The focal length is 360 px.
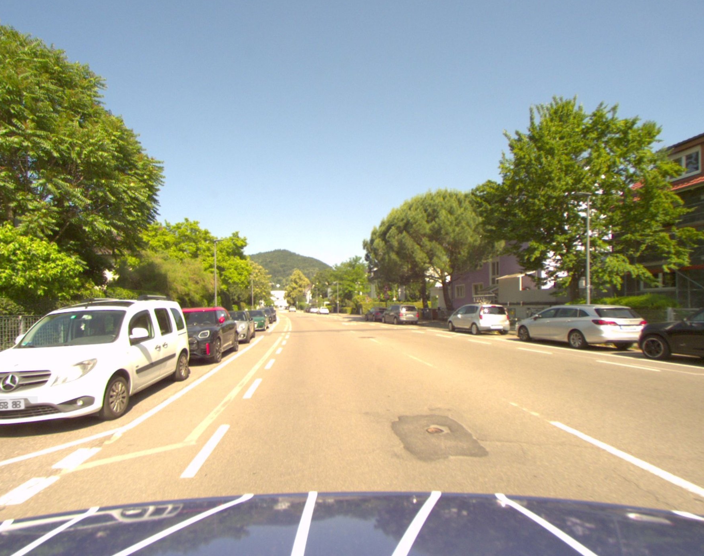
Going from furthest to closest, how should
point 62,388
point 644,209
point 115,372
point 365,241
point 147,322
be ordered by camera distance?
point 365,241 > point 644,209 > point 147,322 > point 115,372 > point 62,388

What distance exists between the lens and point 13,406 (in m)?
3.86

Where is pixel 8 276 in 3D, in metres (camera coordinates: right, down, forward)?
(-8.79, -0.05, 8.40)

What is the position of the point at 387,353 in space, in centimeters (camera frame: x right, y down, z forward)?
(108, 255, 1218)

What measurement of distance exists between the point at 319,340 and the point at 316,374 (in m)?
8.49

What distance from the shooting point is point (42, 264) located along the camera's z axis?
1012cm

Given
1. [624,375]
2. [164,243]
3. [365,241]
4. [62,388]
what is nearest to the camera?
[62,388]

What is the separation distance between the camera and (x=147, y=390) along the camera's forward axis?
579 cm

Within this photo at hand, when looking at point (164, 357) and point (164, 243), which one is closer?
point (164, 357)

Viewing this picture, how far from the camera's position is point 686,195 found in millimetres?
20581

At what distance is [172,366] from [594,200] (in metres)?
17.7

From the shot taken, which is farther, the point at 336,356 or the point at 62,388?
the point at 336,356

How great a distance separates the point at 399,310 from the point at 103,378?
25.5 meters

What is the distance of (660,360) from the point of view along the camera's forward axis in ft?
33.4

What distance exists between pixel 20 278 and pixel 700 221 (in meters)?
27.7

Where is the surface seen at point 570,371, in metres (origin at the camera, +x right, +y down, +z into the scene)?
(5.15, 2.27, 9.20)

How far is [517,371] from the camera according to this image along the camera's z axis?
9021 millimetres

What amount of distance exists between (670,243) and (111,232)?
75.1 ft

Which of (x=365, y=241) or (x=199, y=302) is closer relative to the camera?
(x=199, y=302)

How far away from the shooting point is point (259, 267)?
218 ft

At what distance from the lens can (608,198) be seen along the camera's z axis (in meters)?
17.9

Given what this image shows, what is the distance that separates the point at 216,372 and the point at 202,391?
225cm

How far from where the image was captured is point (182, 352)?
741 cm
